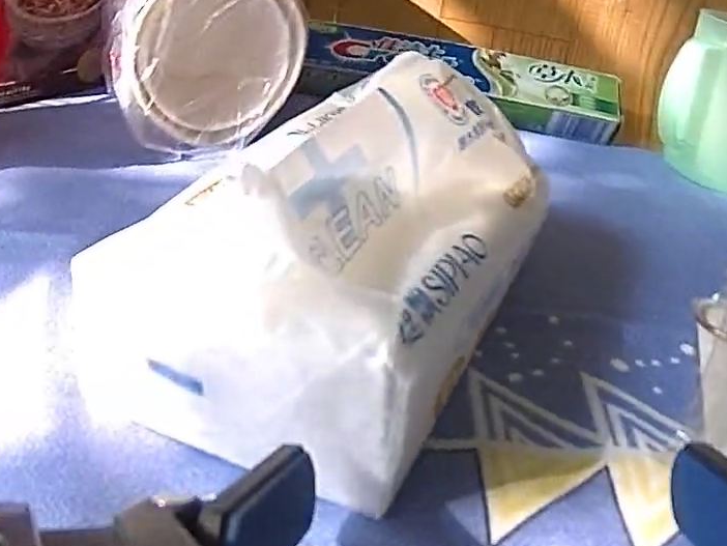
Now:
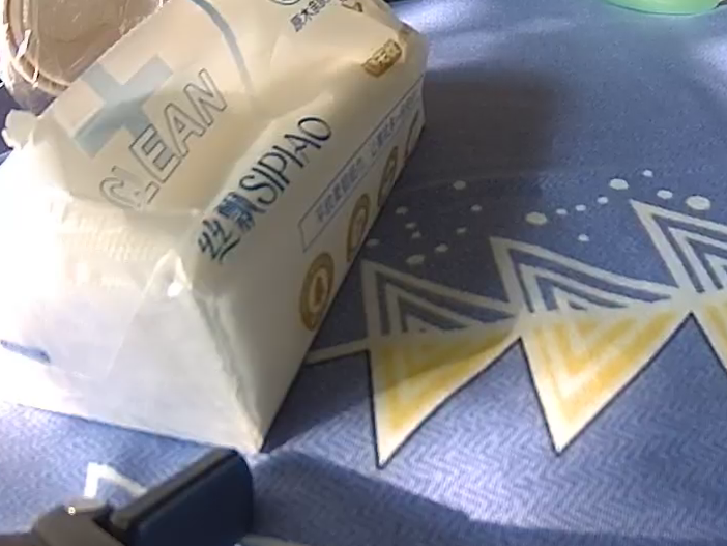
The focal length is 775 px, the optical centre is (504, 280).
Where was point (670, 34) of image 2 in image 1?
out of view
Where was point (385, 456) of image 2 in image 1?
[496, 539]
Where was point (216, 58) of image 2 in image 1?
[400, 158]
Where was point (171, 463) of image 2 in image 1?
hidden
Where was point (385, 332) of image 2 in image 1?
[491, 436]
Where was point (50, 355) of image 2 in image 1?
[205, 388]
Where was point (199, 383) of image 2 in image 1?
[350, 448]
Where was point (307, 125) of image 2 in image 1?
[469, 241]
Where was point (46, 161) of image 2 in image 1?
[269, 215]
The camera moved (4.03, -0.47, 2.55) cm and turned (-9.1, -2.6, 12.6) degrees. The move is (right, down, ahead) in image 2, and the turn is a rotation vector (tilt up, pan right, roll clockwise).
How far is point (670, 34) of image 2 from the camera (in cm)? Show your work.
Match in image 1: out of view, so can't triangulate
Depth by eye ~ 36.2 cm
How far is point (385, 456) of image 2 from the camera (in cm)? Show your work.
Match in image 1: (496, 539)
Lens distortion: too large to triangulate
Depth by eye ~ 15.5 cm
